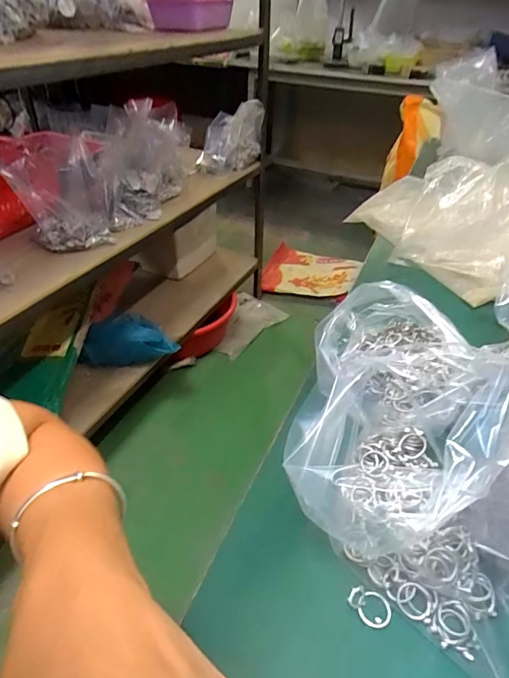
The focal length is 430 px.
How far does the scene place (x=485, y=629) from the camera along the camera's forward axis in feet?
0.951

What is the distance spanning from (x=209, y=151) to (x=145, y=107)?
0.261 meters

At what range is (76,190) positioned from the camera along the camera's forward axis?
976 millimetres

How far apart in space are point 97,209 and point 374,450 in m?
0.975

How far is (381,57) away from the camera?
6.219 feet

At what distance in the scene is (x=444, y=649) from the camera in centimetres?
28.3

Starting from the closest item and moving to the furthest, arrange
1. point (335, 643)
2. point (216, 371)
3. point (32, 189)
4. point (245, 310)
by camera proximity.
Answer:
point (335, 643), point (32, 189), point (216, 371), point (245, 310)

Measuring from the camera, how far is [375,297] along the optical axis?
17.70 inches

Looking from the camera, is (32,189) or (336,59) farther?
(336,59)

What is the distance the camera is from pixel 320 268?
2.059 m

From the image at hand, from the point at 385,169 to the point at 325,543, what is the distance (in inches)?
61.08

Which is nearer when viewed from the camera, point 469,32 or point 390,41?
point 469,32

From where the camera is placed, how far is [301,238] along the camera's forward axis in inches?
91.19

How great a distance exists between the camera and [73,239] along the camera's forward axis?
96.6 cm

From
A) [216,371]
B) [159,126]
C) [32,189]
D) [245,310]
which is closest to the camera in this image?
[32,189]

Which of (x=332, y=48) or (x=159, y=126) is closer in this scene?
(x=159, y=126)

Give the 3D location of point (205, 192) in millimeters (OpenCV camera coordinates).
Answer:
(-149, -446, 1313)

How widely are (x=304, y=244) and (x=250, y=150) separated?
943 millimetres

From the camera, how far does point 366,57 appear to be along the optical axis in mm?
1941

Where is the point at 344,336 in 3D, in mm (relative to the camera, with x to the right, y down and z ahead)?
(97, -3, 462)

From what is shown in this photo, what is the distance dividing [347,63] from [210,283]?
55.74 inches

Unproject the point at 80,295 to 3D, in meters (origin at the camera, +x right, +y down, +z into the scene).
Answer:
(-0.461, -0.115, 1.148)

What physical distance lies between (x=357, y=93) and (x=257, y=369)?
1531 millimetres
